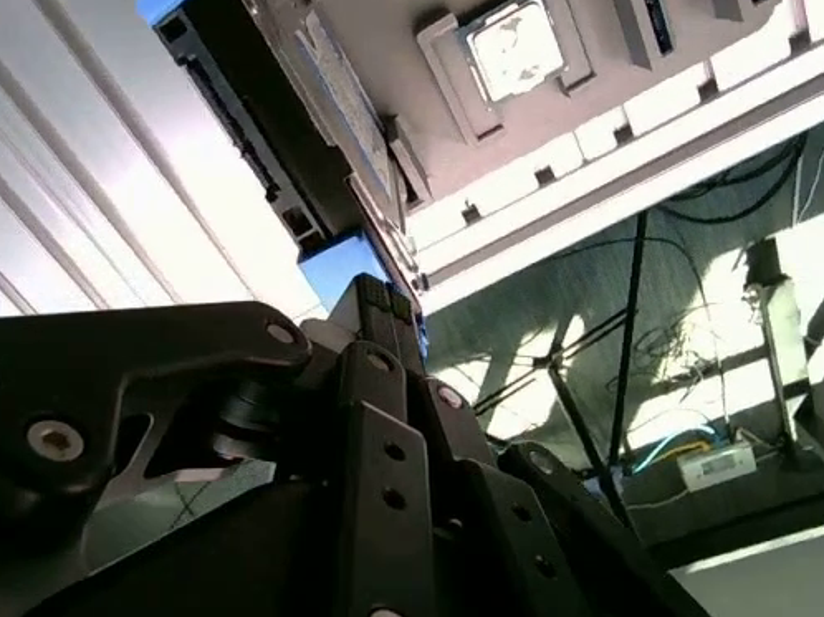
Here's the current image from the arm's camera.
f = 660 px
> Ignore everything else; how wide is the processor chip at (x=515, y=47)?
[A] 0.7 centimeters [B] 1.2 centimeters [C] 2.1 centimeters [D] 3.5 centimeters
D
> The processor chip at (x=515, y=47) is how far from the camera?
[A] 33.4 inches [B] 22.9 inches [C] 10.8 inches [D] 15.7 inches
C
